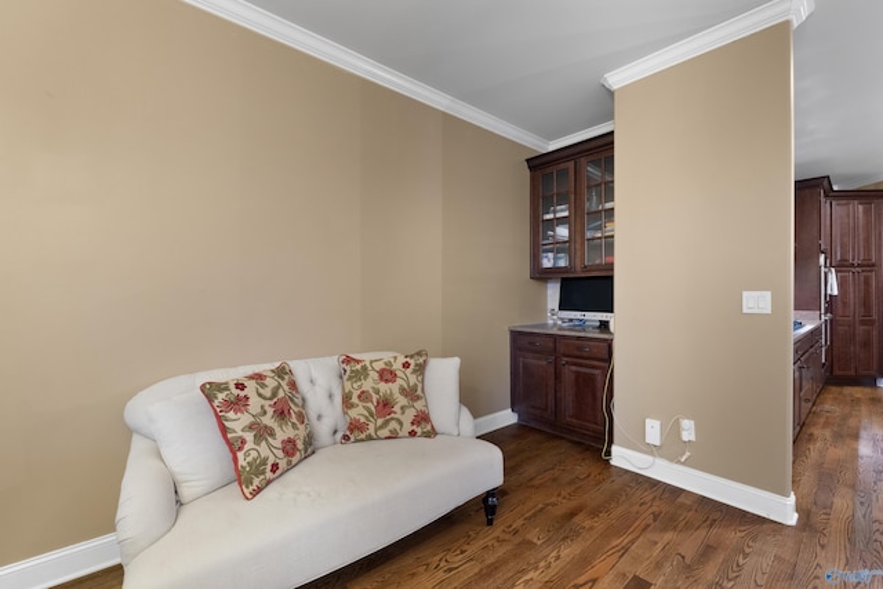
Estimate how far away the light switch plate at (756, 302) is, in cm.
209.9
